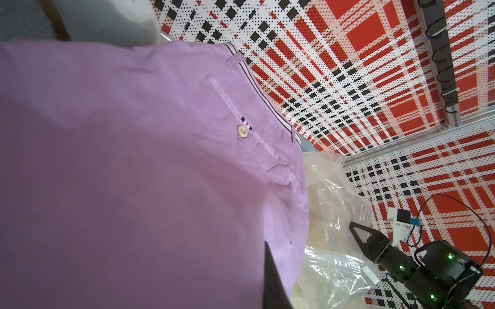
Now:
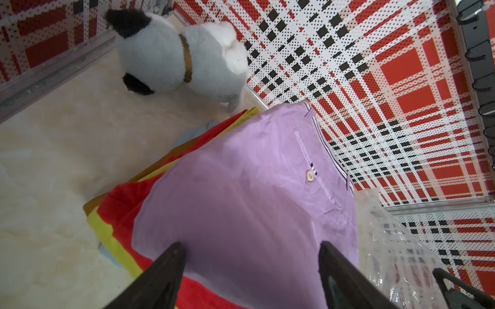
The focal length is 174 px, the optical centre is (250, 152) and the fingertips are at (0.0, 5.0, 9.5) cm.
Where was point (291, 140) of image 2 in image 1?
[206, 89]
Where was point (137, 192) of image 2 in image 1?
out of view
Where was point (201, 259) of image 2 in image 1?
out of view
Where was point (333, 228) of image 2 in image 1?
[278, 185]
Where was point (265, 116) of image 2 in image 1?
[143, 49]
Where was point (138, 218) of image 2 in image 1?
out of view
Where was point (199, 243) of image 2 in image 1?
out of view
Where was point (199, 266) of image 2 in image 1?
out of view
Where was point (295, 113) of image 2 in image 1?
[207, 55]
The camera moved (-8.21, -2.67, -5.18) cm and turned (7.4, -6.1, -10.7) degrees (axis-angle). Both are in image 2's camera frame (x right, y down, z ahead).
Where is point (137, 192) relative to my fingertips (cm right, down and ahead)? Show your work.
Match in image 1: out of view, so can't triangulate
Depth by eye ≈ 13.0 cm
Right of the camera ≈ -8.4 cm
Down from the camera ≈ 2.8 cm
From the fingertips = (right, down, depth) − fingertips = (-8.4, 2.8, 13.0) − (0.0, 5.0, 9.5) = (-8.4, -2.2, 3.5) cm
Between the fingers? no
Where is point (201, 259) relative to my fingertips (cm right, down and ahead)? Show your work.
Match in image 1: out of view, so can't triangulate
Depth by eye ≈ 9.4 cm
Right of the camera ≈ -2.7 cm
Down from the camera ≈ 5.4 cm
From the fingertips = (right, down, depth) − fingertips = (-2.7, 5.4, 9.4) − (0.0, 5.0, 9.5) = (-2.7, 0.4, -0.1) cm
Between the fingers? maybe
